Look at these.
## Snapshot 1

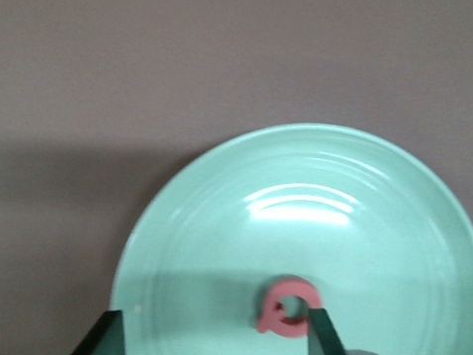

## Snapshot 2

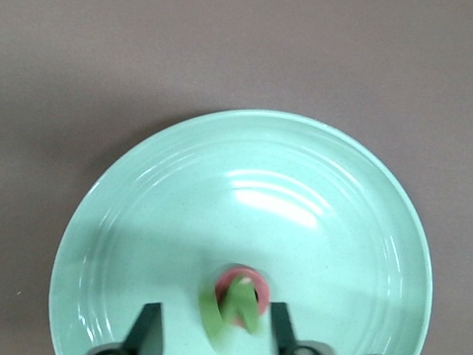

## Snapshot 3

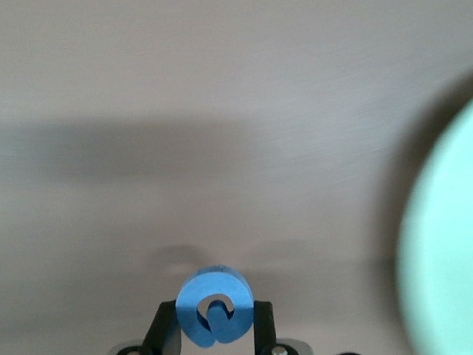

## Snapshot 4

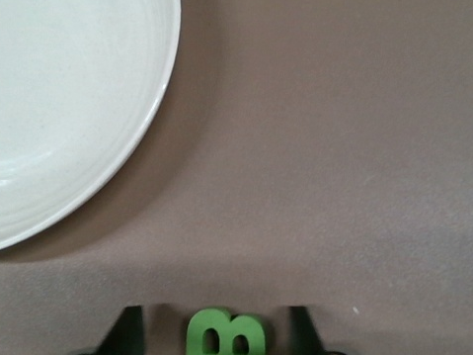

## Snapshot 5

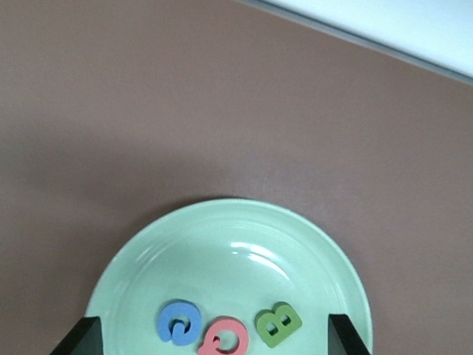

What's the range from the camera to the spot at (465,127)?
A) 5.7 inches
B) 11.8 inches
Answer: B) 11.8 inches
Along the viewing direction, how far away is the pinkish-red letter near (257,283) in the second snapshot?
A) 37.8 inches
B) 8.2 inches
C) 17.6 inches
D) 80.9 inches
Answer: B) 8.2 inches
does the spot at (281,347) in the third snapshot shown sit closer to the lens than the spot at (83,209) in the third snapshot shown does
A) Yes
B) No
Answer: A) Yes
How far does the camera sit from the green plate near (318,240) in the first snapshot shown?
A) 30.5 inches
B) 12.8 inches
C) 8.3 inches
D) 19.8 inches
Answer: C) 8.3 inches
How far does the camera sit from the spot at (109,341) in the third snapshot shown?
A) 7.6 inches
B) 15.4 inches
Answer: A) 7.6 inches
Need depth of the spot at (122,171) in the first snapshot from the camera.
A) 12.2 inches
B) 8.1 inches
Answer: B) 8.1 inches
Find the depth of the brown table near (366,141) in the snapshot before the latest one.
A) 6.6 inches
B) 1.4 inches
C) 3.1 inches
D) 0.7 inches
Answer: A) 6.6 inches
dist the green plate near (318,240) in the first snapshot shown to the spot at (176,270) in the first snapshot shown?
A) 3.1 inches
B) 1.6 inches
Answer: A) 3.1 inches
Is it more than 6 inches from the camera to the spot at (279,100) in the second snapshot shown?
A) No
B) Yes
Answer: B) Yes
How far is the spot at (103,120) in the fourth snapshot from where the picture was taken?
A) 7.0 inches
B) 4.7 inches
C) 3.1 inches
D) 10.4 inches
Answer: A) 7.0 inches
